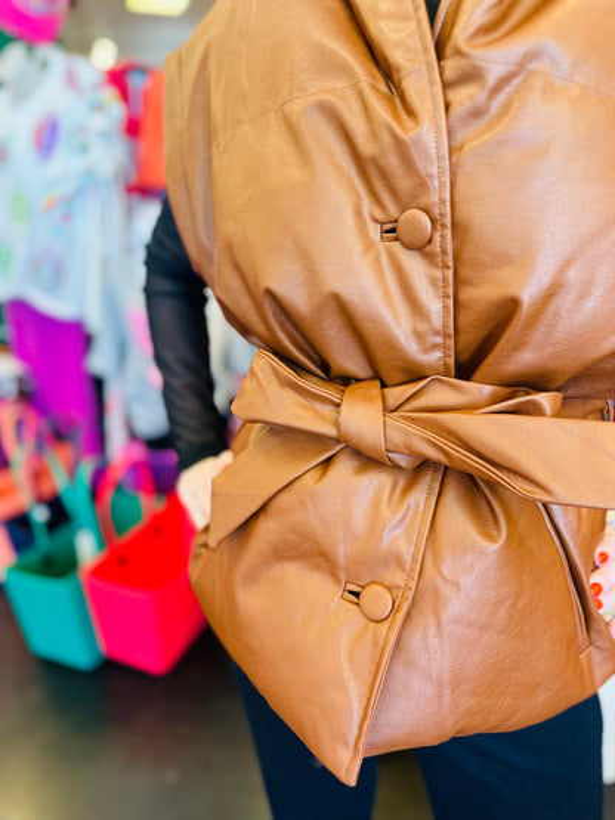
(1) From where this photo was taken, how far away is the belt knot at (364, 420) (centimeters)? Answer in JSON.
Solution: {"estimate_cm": 54.8}
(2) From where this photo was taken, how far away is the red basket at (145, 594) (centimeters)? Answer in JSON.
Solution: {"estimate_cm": 113.3}
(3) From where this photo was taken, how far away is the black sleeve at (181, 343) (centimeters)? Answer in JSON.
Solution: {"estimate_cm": 77.5}
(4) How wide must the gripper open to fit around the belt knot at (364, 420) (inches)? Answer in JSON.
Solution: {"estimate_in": 1.3}
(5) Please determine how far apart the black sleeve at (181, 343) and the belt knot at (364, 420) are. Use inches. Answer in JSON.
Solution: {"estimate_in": 11.6}
